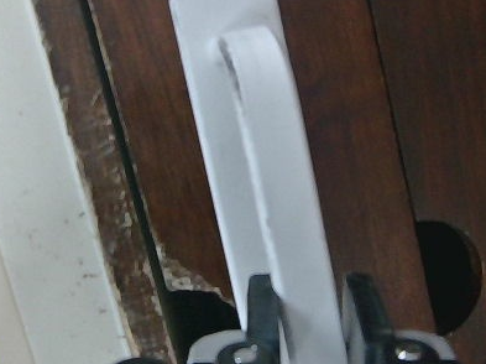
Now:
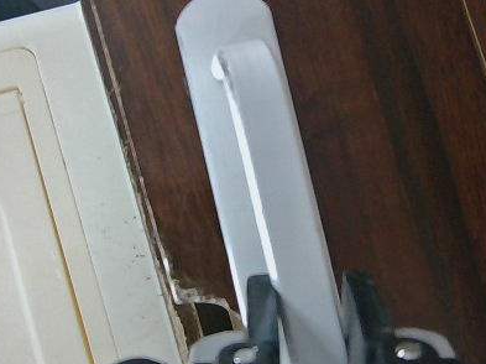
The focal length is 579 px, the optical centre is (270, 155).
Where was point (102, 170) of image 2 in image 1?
[24, 134]
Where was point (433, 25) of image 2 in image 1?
out of view
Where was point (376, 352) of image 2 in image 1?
on the gripper
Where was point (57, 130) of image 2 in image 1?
out of view
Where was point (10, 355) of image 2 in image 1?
out of view
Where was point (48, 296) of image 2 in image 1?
out of view
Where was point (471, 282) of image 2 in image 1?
out of view
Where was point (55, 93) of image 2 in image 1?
out of view
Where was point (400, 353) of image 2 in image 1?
on the gripper
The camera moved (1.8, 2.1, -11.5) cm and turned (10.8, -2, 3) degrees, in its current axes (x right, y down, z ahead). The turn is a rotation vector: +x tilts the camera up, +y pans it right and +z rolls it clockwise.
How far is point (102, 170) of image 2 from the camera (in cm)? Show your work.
Same point in image 1: (24, 134)
Lens distortion: small
With the camera's turn undone = (24, 134) rotated by (-10.8, 2, -3) degrees = (47, 256)
Shift in y = 256 − 170 = 86 px
Pixels from centre = 256 − 155 = 101 px
Depth = (focal length × move down − pixels from centre × move ahead) ÷ shift = (579 × 2.1 − 101 × (-11.5)) ÷ 86 = (1215.9 − (-1161.5)) ÷ 86 = 2377.4 ÷ 86 = 27.6 cm
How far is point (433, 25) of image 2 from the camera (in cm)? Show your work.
Same point in image 1: out of view, so can't triangulate
Estimated depth ≈ 30.5 cm
